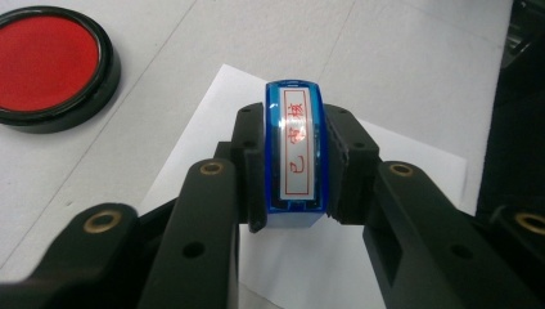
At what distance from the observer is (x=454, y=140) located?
0.536 feet

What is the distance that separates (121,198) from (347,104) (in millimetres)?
130

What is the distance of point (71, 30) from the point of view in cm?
14.5

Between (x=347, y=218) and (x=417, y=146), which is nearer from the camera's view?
(x=347, y=218)

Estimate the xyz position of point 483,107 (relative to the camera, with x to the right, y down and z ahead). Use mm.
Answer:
(132, -29, 173)

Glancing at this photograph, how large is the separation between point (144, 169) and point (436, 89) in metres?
0.176

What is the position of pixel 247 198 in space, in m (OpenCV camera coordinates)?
(-0.008, 0.014, 0.087)

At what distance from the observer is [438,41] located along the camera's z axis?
0.186 m

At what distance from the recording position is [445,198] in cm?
6.5

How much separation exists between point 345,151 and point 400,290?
0.123ft

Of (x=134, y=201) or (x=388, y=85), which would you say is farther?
(x=388, y=85)

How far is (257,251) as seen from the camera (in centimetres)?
13.3

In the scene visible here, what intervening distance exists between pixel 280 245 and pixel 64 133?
0.122 metres

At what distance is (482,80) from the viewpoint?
17.9 cm

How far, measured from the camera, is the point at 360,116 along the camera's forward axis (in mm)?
162

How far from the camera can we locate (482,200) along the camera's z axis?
0.521ft

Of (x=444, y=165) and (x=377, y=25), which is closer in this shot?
(x=444, y=165)
